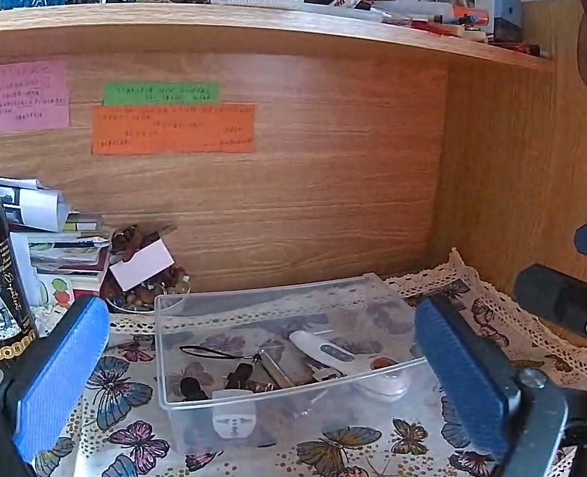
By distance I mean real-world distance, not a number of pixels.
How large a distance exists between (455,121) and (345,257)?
0.910ft

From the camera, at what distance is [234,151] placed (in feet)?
1.557

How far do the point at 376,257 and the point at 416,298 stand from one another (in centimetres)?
11.1

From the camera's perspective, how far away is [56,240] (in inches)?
13.53

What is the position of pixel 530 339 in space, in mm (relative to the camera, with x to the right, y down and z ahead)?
(317, 144, 423)

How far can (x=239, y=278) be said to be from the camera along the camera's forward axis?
0.544 m

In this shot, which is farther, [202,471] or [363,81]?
[363,81]

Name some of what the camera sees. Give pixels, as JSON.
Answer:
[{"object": "clear plastic bin", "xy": [281, 348]}]

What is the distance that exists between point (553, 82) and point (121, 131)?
21.04 inches

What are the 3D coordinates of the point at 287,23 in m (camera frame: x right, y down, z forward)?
(-0.002, -0.148, 0.234)

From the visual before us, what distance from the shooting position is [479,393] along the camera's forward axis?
0.076 m

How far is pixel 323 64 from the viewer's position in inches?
18.38

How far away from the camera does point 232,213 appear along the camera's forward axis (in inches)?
19.91

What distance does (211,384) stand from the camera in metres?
0.358

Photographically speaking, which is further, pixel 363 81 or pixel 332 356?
pixel 363 81

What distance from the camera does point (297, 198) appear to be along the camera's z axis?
531 mm

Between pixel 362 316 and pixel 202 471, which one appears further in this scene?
pixel 362 316

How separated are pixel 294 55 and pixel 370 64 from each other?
11.6cm
